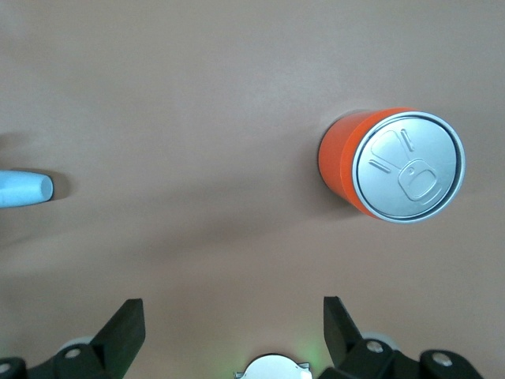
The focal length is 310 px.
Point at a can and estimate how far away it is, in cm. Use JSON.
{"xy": [393, 161], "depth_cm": 44.1}
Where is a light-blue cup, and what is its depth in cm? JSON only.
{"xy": [21, 189], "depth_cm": 59.7}
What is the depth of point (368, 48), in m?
0.59
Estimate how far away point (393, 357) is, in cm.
10.0
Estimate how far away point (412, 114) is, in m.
0.43
